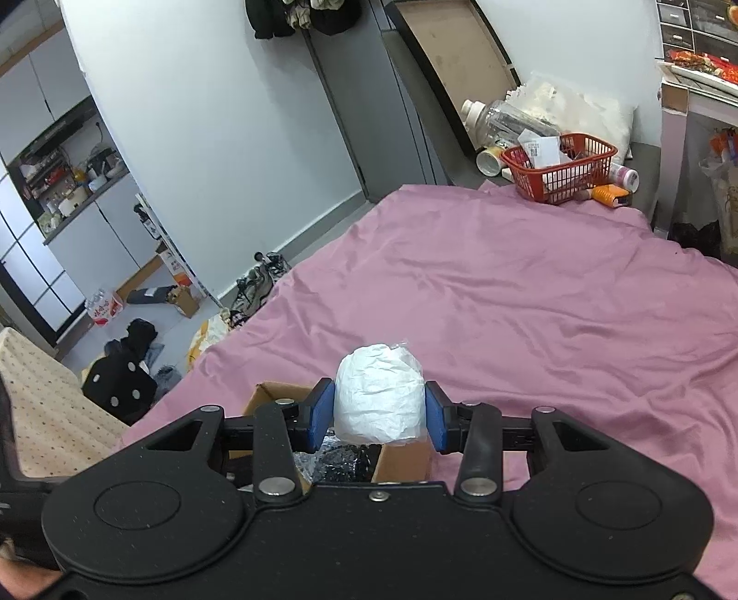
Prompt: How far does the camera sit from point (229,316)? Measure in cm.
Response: 114.4 centimetres

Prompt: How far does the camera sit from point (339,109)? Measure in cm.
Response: 139.6 centimetres

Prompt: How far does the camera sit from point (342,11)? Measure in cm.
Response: 84.8 centimetres

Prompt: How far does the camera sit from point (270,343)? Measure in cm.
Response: 46.9 centimetres

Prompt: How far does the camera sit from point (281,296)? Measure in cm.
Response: 53.3 centimetres

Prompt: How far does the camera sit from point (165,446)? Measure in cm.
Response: 7.0 centimetres

